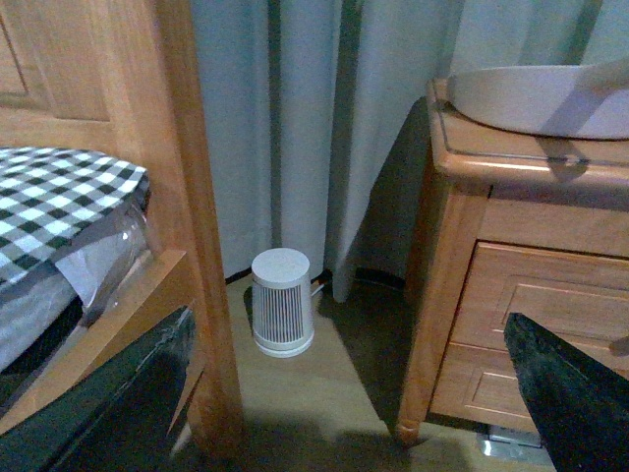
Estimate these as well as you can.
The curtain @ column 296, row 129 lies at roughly seventy-three centimetres from the camera.
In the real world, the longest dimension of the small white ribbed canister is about twenty-two centimetres.
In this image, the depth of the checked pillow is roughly twenty-nine centimetres.
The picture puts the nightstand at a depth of forty-two centimetres.
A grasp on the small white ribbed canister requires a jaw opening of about twelve centimetres.
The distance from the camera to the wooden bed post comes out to thirty-nine centimetres.
